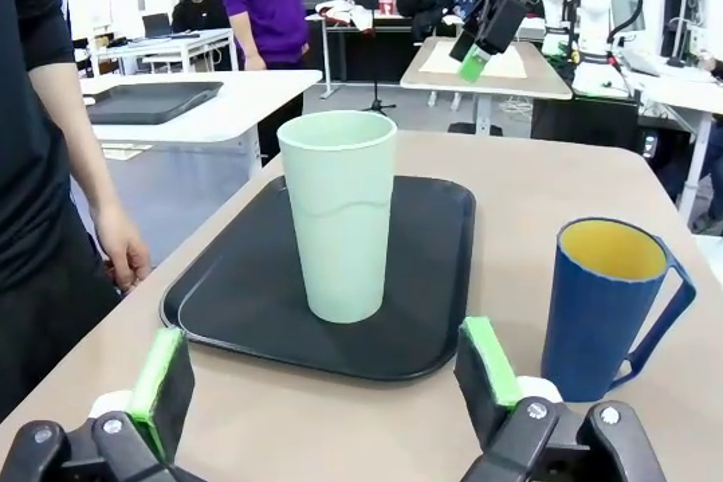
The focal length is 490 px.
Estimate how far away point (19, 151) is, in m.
0.394
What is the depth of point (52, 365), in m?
0.439
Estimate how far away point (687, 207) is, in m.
1.542
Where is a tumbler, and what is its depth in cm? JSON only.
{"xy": [338, 214], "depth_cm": 34.3}
